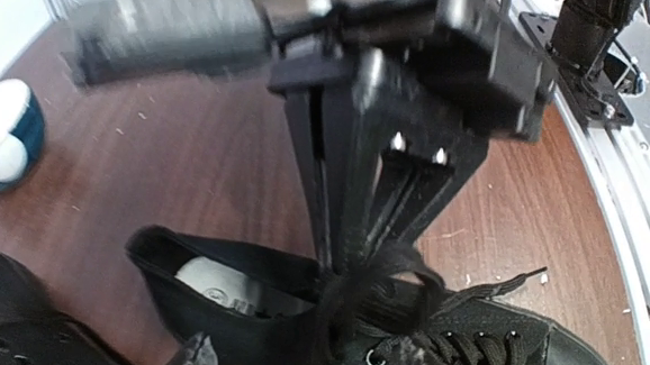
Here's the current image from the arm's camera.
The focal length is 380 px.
Along the horizontal axis, is the insole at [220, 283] right of the end effector?
A) Yes
B) No
B) No

Which way along the image's horizontal axis does the insole need to go to meet the shoe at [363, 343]? Choose left or right.
A) right
B) left
A) right

To get the insole to the shoe, which way does it have to go in the frame: down or up?
A) up
B) down
B) down

